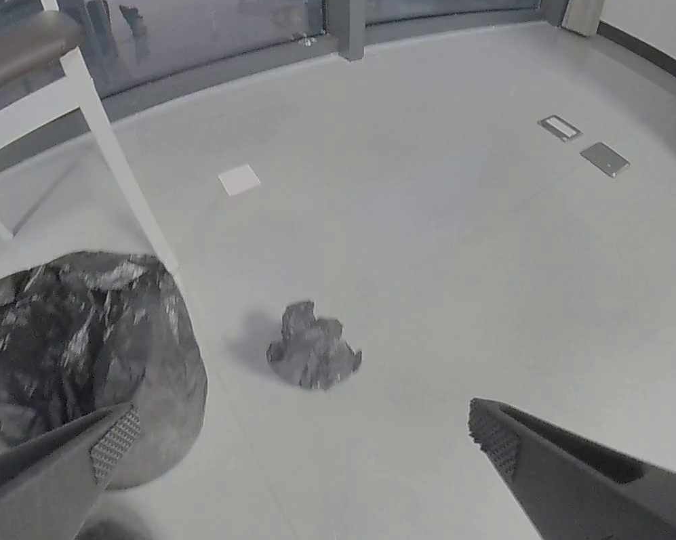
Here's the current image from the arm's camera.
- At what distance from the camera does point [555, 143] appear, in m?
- Roughly 0.882 m.
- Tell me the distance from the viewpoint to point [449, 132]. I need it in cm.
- Roughly 88.9 cm.
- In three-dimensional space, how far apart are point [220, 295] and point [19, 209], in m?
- Roughly 0.666 m.
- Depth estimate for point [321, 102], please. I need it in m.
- Roughly 0.965 m.
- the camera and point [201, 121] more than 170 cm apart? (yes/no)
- No.
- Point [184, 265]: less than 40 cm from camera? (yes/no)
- No.
